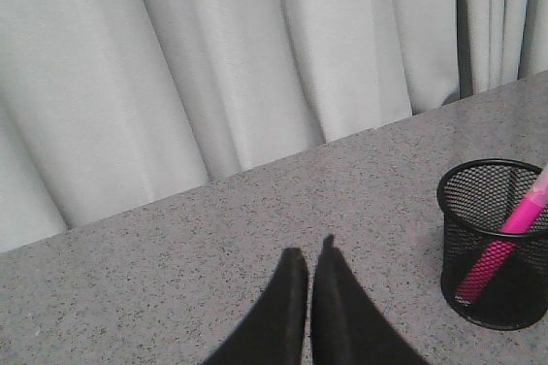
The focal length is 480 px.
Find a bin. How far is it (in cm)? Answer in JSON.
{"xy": [463, 258], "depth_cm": 34.1}
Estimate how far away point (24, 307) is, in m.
0.431
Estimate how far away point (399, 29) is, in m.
0.619
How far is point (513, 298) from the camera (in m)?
0.346
